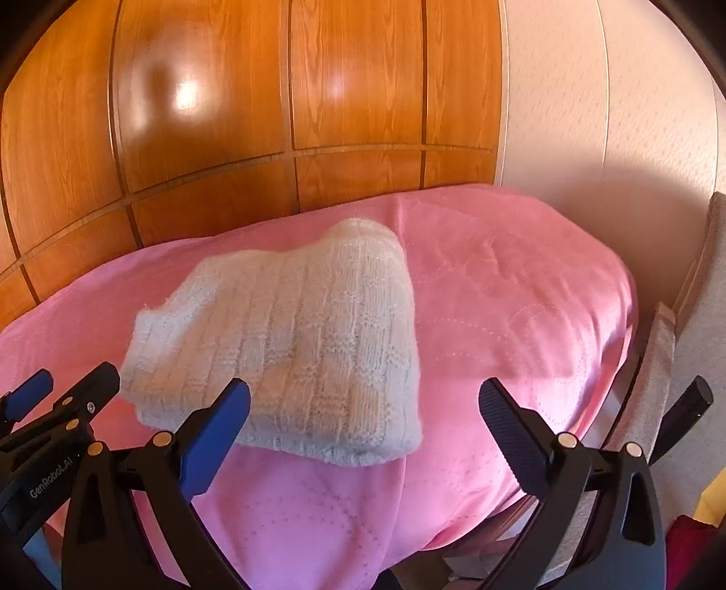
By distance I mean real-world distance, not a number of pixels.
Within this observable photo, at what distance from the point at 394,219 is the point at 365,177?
0.820ft

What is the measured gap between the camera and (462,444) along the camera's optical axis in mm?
209

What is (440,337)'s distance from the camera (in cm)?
31.4

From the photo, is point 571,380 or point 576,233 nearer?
point 571,380

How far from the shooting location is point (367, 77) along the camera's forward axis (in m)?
0.560

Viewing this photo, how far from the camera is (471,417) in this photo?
230 millimetres

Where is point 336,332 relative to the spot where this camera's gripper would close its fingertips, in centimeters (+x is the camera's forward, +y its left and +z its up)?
(3.9, 1.6, 1.9)

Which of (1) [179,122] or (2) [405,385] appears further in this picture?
(1) [179,122]

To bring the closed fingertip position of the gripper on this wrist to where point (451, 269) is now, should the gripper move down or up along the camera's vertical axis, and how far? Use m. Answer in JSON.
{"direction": "up", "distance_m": 0.089}

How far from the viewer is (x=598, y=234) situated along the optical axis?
66.0 cm

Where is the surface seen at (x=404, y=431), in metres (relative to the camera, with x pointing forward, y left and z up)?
(0.138, -0.023, -0.068)

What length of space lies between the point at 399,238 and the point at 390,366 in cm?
37.6

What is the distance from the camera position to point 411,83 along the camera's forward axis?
60.6 centimetres

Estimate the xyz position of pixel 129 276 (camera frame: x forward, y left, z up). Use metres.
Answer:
(0.423, 0.472, 0.055)

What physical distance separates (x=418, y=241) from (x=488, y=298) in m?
0.182

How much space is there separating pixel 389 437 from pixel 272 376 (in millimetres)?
72

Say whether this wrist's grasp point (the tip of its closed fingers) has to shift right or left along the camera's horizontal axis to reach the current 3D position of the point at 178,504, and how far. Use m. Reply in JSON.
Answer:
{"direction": "left", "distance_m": 0.041}

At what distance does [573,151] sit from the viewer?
61.9 centimetres

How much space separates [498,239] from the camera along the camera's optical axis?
20.43 inches

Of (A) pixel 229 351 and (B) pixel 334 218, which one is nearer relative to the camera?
(A) pixel 229 351

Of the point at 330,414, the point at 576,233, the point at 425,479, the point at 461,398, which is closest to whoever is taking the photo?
the point at 330,414

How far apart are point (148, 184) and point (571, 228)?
1.106m

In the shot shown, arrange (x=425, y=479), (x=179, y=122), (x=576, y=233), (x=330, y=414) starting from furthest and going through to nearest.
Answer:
(x=576, y=233), (x=179, y=122), (x=425, y=479), (x=330, y=414)

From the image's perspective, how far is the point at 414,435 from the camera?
14.3cm

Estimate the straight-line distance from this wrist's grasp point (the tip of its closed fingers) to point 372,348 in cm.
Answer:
3.5

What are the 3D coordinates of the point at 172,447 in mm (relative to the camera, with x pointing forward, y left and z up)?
(58, 53, -40)

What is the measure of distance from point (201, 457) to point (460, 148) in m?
0.991
